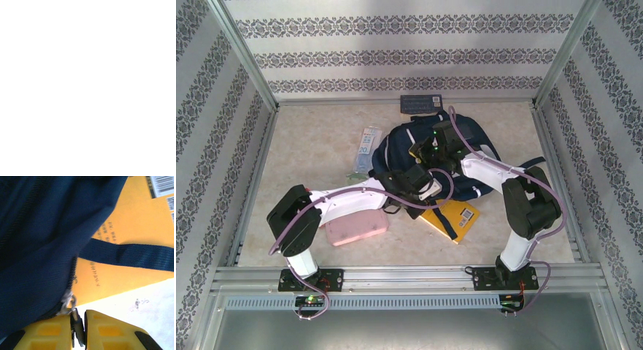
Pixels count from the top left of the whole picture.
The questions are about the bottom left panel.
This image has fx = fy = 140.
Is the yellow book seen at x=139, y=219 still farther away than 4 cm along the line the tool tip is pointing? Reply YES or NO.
YES
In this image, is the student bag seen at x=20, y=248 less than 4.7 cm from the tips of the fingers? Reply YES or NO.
NO
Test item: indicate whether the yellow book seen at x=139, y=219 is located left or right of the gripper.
right
